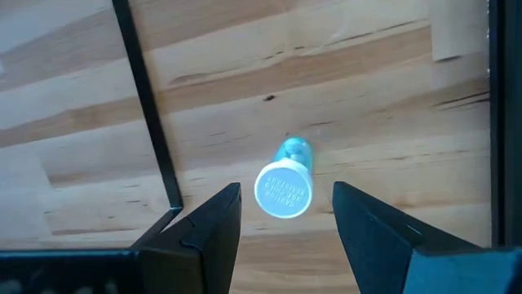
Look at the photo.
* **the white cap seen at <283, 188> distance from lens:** 12 centimeters
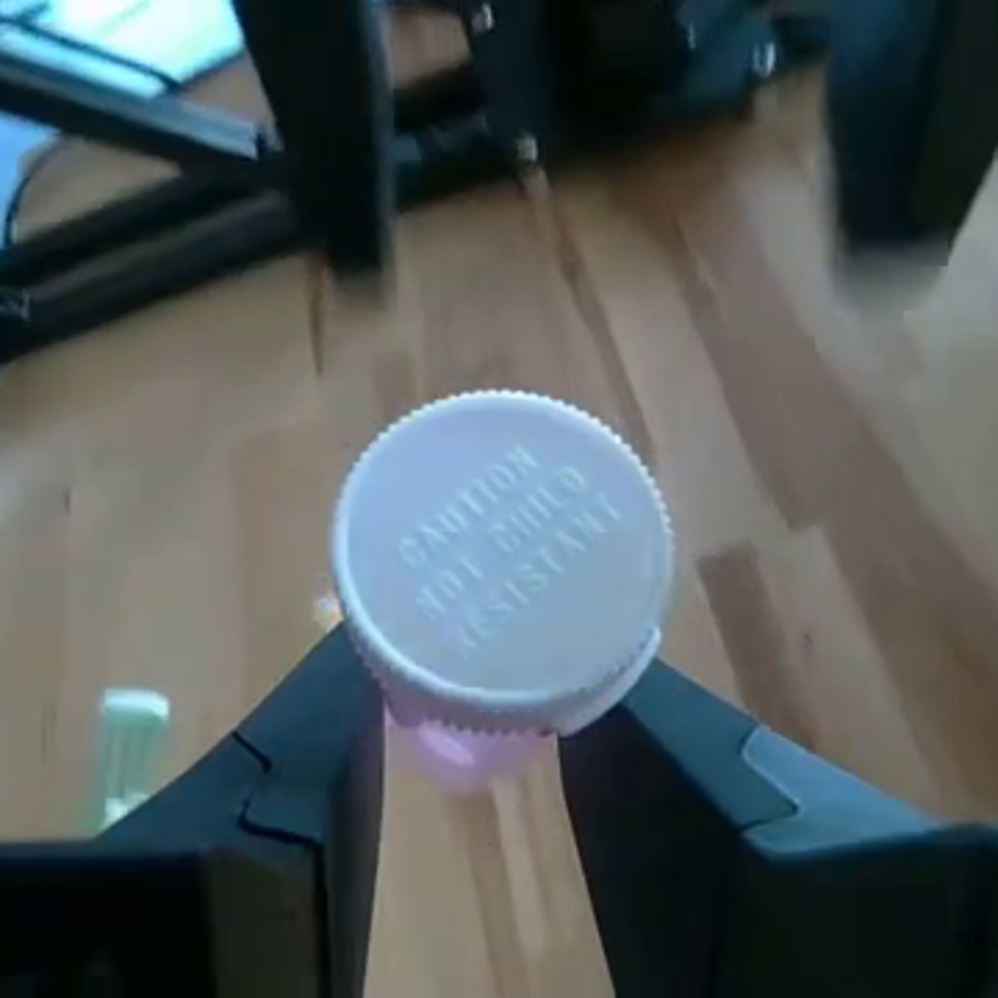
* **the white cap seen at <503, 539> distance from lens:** 7 centimeters
